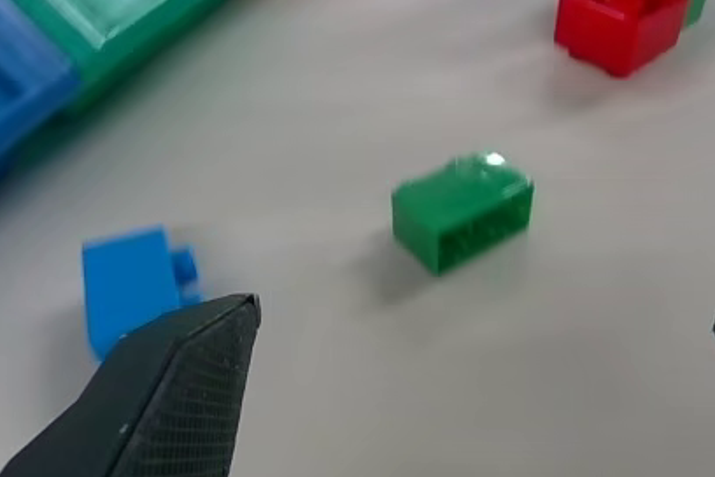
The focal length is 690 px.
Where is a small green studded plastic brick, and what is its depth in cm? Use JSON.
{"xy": [451, 214], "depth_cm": 16.8}
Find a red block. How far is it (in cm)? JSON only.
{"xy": [619, 21], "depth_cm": 22.6}
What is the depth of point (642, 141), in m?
0.206
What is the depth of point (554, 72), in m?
0.235
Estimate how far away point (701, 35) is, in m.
0.250
